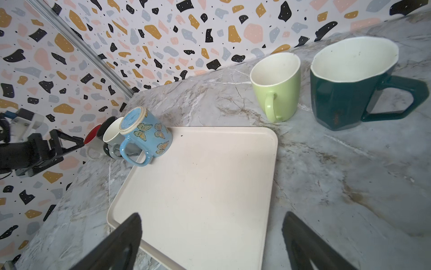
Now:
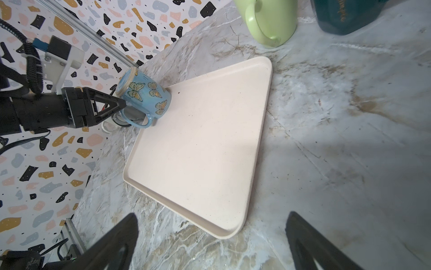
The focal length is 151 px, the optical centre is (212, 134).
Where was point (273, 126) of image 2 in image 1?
[279, 196]
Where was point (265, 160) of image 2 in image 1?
[273, 229]
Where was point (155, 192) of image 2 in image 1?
[149, 243]
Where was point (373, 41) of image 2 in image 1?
[355, 143]
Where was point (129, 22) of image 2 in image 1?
[136, 55]
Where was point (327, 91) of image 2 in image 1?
[324, 175]
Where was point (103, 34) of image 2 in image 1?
[105, 58]
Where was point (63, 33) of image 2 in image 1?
[62, 50]
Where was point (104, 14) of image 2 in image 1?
[112, 43]
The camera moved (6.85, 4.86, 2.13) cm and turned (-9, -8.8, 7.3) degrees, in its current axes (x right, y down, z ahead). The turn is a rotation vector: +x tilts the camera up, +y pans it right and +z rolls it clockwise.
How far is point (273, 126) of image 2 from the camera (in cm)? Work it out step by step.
In image 1: (279, 196)
Lens distortion: small
Without the rotation = (279, 196) rotated by (9, 8.8, -7.3) degrees = (311, 163)
Parallax in x = 311 − 273 = 38 px
Pixels from centre = 311 − 212 = 99 px
Depth = (focal length × move right − pixels from centre × move ahead) / parallax = (151 × 6.85 − 99 × 2.13) / 38 = (1034.35 − 210.87) / 38 = 823.48 / 38 = 21.7 cm
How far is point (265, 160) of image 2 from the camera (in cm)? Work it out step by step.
In image 1: (273, 229)
Lens distortion: small, but non-square pixels can throw off triangulation
Depth ≈ 20.1 cm
